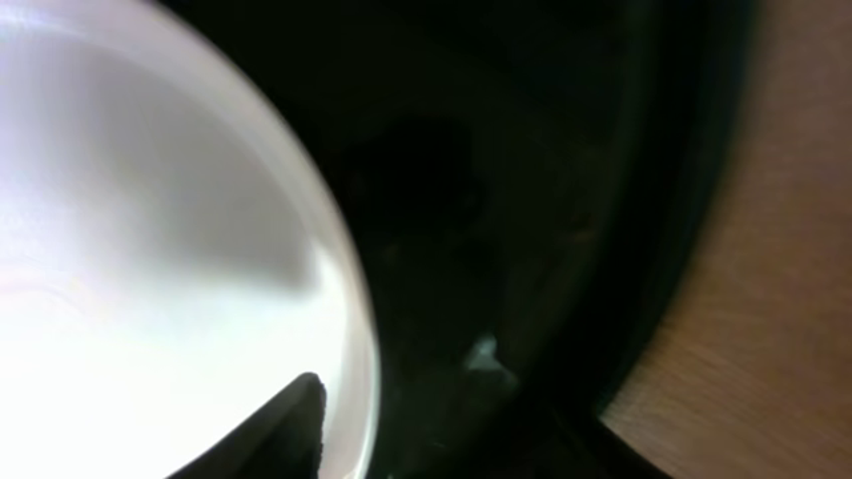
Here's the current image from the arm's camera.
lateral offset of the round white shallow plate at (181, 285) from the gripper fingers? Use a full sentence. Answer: Measured sideways from the fingers, the position of the round white shallow plate is 6.7 centimetres to the left.
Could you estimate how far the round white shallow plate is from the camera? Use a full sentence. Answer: The z-distance from the camera to the round white shallow plate is 11.9 centimetres.
